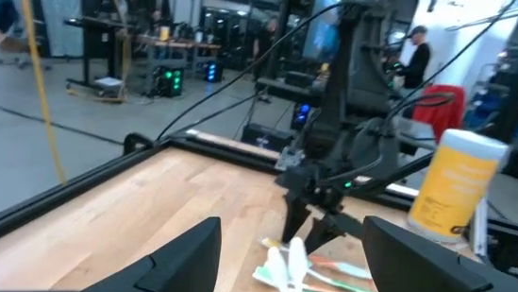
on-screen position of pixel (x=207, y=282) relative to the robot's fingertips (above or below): below
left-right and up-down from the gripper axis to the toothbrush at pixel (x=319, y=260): 78 mm right; 235 mm down
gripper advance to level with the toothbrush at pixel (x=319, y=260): 306 mm
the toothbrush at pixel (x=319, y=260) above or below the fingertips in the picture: below
